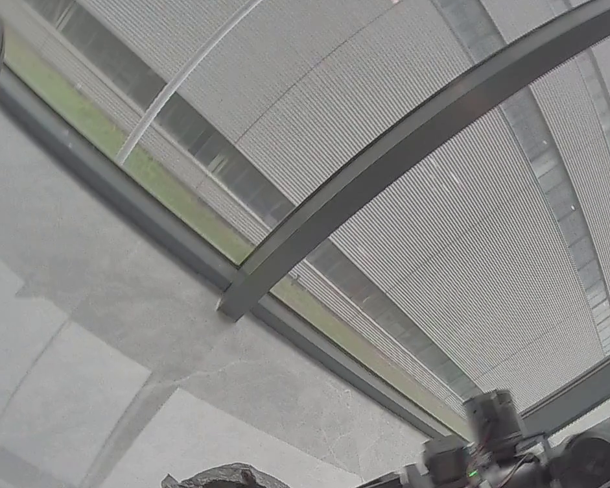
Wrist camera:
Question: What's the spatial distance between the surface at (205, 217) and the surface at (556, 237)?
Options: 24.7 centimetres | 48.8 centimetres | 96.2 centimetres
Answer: 96.2 centimetres

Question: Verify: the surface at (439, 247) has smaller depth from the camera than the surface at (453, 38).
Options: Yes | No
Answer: No

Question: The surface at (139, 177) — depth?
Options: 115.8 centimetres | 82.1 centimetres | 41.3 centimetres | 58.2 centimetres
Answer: 82.1 centimetres

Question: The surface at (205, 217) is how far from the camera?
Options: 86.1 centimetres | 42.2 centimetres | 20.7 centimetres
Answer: 86.1 centimetres

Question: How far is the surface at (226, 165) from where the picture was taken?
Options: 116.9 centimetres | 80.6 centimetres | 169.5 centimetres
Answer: 80.6 centimetres

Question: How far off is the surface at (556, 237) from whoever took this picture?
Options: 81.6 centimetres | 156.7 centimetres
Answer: 81.6 centimetres

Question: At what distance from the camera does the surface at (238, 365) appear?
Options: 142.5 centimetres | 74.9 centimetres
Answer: 74.9 centimetres

